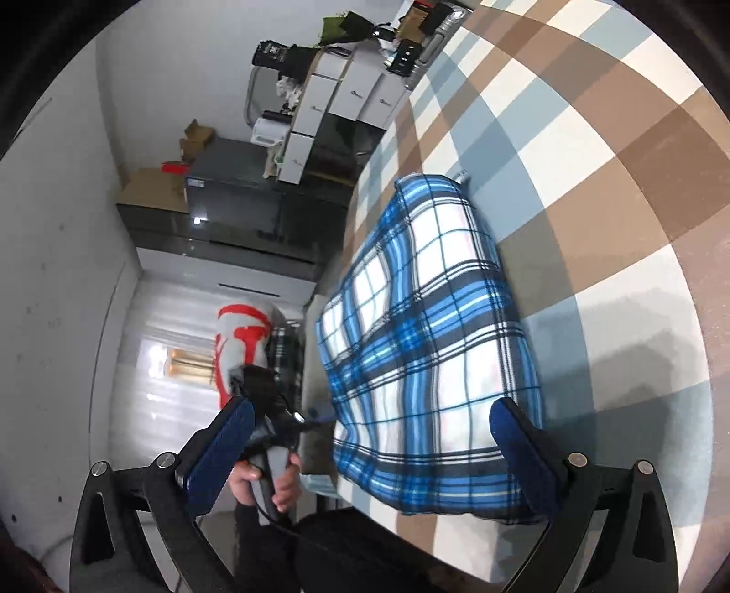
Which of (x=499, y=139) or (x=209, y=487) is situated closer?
(x=209, y=487)

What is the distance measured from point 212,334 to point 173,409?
0.969 metres

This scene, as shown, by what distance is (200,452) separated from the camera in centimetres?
7.0

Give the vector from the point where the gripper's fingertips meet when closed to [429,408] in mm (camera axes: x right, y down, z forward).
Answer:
(33, 20, 35)

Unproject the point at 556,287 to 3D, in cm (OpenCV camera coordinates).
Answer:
(10.8, -1.7, 14.1)

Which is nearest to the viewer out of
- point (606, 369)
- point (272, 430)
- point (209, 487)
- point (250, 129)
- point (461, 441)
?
point (209, 487)

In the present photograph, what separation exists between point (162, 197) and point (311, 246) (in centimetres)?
143.0

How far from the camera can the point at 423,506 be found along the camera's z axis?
0.139m

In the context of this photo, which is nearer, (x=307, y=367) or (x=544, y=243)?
(x=544, y=243)

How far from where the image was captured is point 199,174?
1.429 m

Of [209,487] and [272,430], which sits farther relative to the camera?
[272,430]

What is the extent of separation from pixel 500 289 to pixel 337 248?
216.4 centimetres

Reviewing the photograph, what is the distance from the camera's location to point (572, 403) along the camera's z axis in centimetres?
11.7

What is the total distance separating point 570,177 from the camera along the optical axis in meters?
0.132

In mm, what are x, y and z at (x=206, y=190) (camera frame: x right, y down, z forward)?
(-1143, -857, 1539)

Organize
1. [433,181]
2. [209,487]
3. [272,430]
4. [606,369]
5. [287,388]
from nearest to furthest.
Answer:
1. [209,487]
2. [606,369]
3. [433,181]
4. [272,430]
5. [287,388]

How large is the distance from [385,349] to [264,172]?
6.187 feet

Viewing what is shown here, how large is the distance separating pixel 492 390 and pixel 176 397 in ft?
10.568

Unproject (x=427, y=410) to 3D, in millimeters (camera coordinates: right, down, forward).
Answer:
(33, 58, 165)

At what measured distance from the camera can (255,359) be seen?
469 millimetres

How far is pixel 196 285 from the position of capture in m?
2.714

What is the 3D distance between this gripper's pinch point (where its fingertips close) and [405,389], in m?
0.067

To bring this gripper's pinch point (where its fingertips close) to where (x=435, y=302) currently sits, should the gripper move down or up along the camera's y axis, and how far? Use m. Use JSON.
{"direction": "up", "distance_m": 0.045}

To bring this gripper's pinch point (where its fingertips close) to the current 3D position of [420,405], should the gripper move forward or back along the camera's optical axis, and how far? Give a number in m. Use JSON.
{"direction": "forward", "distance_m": 0.042}

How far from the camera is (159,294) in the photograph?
2575 mm

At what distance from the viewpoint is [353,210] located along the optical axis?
2.059 ft

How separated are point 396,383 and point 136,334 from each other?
3501 mm
